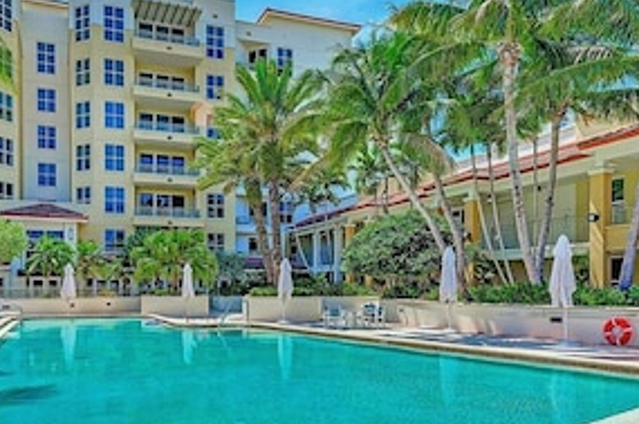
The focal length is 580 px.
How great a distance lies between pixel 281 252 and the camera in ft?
93.9

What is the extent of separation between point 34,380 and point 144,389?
97.3 inches

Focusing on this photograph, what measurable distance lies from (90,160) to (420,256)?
72.0ft

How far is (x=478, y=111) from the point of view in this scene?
21.8m

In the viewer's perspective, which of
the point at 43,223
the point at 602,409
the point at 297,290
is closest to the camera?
the point at 602,409

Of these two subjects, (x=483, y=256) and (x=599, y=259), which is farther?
(x=483, y=256)

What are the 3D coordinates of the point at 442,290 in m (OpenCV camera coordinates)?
(3.66, 2.58, 18.49)

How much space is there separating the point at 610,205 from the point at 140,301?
798 inches

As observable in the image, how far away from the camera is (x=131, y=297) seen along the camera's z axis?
27.7 m

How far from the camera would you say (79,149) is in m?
35.9

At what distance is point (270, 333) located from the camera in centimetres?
1903

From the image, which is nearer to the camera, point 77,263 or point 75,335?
point 75,335

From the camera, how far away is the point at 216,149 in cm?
2829

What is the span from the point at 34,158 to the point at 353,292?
23289 millimetres

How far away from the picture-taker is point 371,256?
80.5 ft

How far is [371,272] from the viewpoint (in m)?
24.7

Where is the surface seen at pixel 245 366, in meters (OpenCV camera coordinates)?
(-1.71, 3.49, 12.52)

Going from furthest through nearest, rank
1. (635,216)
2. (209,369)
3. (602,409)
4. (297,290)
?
1. (297,290)
2. (635,216)
3. (209,369)
4. (602,409)

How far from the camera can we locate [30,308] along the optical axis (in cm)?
2519

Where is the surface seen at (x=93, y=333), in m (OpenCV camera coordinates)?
(-8.05, 4.32, 19.36)

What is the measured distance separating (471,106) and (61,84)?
26.9 meters

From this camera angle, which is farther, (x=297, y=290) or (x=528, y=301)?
(x=297, y=290)

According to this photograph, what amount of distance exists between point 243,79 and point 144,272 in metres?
9.80
